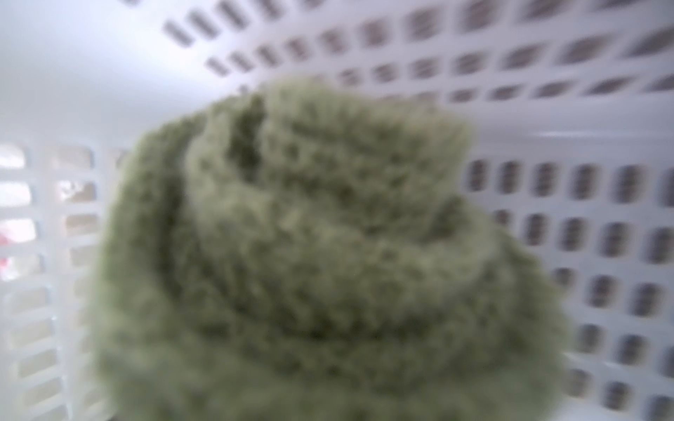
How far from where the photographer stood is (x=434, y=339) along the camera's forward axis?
5.9 centimetres

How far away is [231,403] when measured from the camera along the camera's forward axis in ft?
0.163
